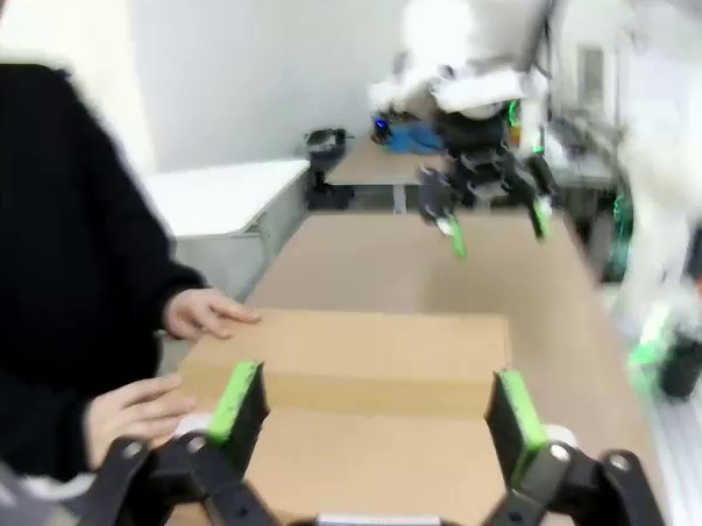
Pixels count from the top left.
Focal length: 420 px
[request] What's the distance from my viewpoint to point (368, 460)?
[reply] 0.307m.
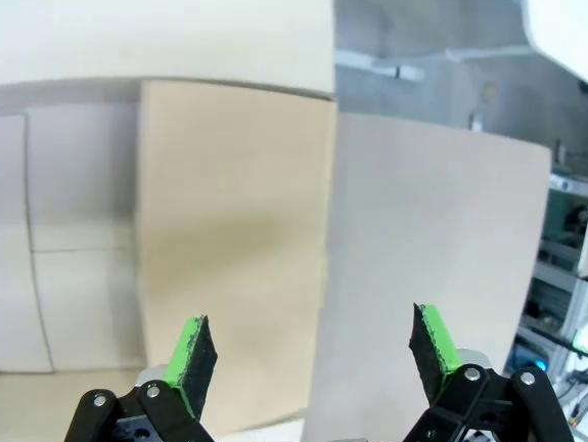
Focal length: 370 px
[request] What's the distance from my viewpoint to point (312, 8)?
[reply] 0.213m.
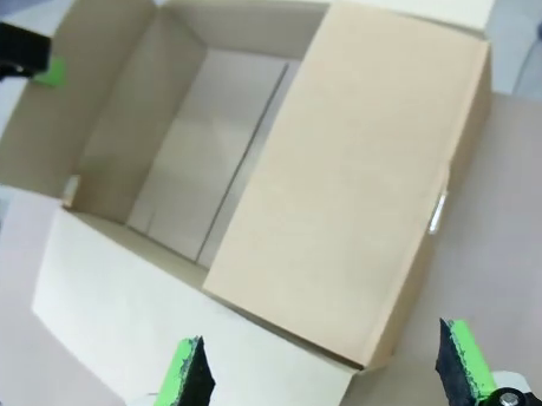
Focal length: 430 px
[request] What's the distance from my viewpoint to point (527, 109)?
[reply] 0.340m.
